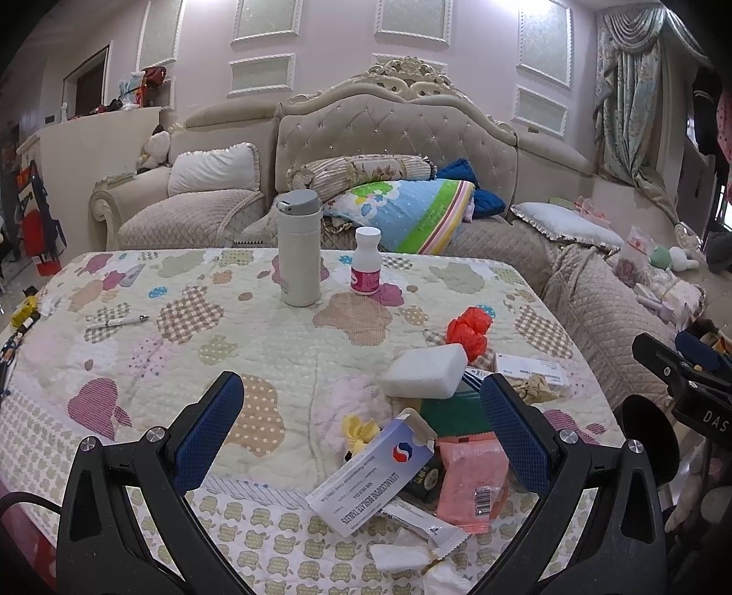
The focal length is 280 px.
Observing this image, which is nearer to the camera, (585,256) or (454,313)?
(454,313)

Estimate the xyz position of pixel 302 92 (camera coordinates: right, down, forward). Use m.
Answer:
(-0.388, -1.334, 1.432)

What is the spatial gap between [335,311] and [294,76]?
177.6 centimetres

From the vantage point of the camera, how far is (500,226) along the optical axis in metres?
1.177

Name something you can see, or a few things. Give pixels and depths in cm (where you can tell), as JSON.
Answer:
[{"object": "yellow scrap", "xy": [362, 432], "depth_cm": 24.1}, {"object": "blue-and-white medicine box", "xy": [372, 476], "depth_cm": 19.6}, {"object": "white sponge", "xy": [426, 370], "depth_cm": 26.9}, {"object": "pen", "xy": [119, 322]}, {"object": "pink packet", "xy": [471, 480], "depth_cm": 18.7}, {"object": "quilted table cover", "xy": [284, 366], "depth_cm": 33.6}]

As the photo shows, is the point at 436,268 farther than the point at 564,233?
No

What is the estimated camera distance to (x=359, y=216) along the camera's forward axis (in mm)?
1008

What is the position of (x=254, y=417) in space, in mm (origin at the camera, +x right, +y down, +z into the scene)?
(-117, 128, 271)

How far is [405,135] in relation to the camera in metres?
1.334

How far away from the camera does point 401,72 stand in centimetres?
128.7

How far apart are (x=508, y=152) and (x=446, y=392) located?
1759 millimetres

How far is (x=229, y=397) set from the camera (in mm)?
97

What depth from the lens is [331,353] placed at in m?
0.361

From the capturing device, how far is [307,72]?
1.352 m

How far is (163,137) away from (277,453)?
2.131 meters

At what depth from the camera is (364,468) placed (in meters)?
0.197

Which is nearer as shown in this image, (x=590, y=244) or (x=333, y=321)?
(x=333, y=321)

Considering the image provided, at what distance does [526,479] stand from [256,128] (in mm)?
1901
